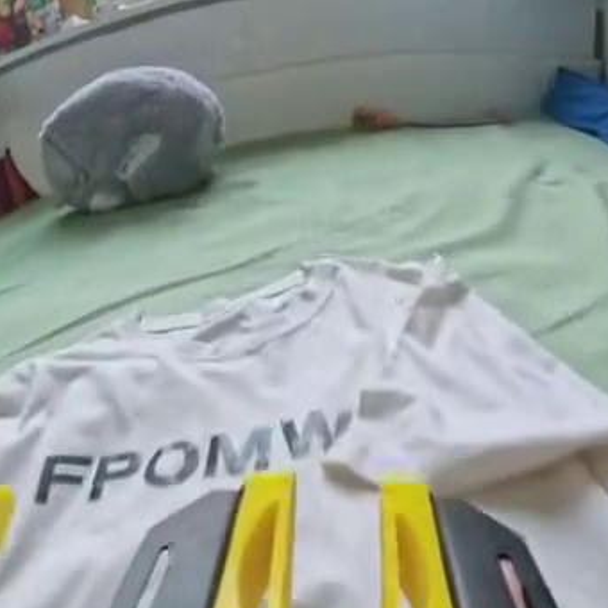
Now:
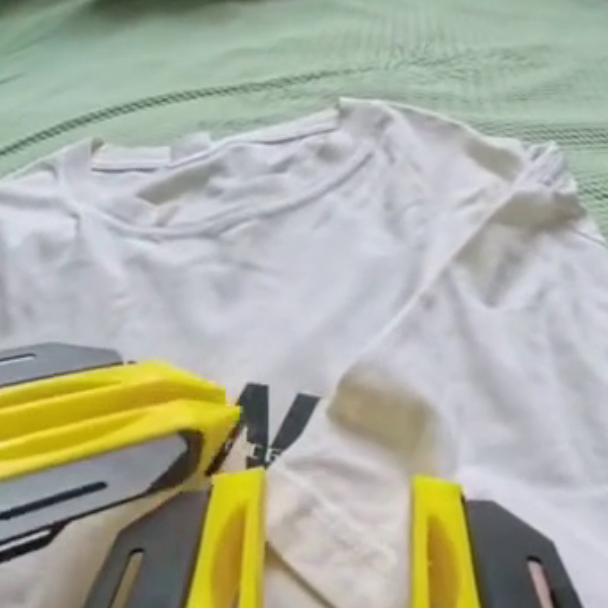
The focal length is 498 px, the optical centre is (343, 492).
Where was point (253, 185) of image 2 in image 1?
[267, 321]
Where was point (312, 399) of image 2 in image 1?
[348, 413]
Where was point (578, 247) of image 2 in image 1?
[469, 308]
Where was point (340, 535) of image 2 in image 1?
[387, 464]
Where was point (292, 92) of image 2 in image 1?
[260, 267]
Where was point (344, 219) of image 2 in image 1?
[330, 328]
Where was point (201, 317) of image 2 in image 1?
[264, 393]
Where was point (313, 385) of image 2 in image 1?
[346, 406]
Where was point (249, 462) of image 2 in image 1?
[323, 446]
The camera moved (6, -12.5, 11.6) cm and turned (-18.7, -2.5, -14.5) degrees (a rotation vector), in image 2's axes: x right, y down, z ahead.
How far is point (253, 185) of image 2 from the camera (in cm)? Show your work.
In image 1: (267, 321)
Lens distortion: too large to triangulate
Depth ≈ 26.4 cm
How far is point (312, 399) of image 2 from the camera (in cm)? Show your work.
In image 1: (348, 413)
Lens distortion: small
Without the rotation = (348, 413) rotated by (18.7, 2.5, 14.5) degrees = (416, 239)
Shift in y = 239 − 399 = -160 px
Pixels from centre = 239 − 492 = -253 px
Depth = (focal length × move down − pixels from centre × move ahead) / shift = (498 × (-12.5) − (-253) × 11.6) / (-160) = (-6225 − (-2934.8)) / (-160) = -3290.2 / (-160) = 20.6 cm
